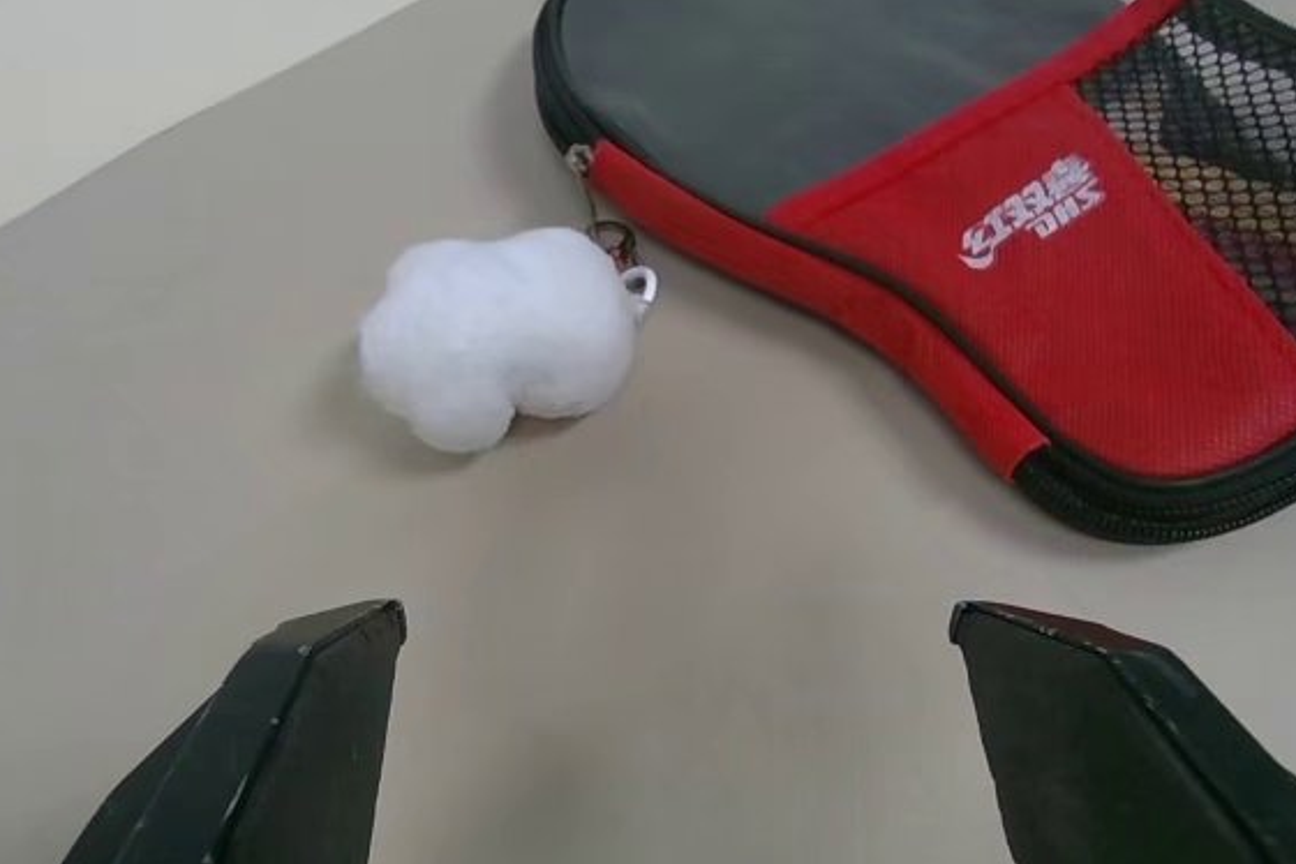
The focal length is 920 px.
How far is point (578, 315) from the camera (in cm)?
19.4
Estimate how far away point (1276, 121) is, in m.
0.21
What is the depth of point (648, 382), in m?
0.21
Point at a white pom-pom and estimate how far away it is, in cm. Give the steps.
Position in the image: (486, 331)
Endpoints: (361, 357), (634, 326)
Size in the image = √((634 − 361)² + (357 − 326)²) = 275 px
Physical size ≈ 6.0 cm
Distance from the camera = focal length × physical size / size in the image = 920 × 6.0 / 275 = 20.1 cm
